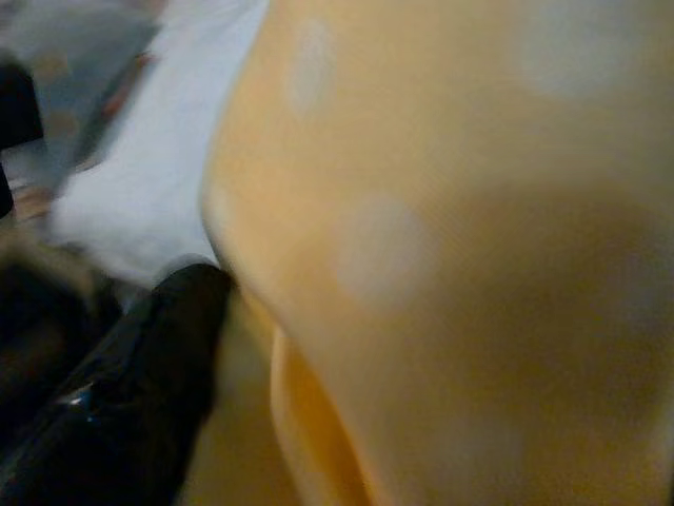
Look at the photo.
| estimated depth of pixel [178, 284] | 78mm |
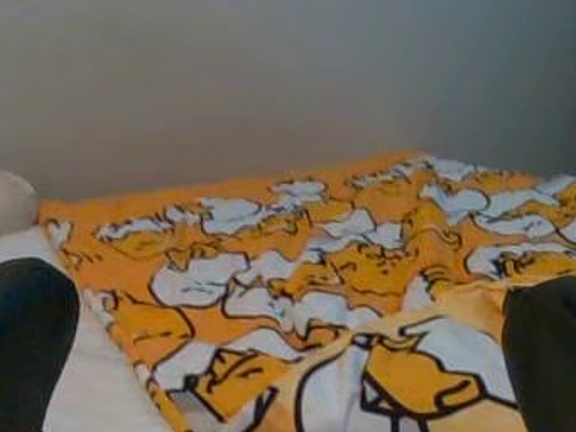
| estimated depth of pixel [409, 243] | 951mm |
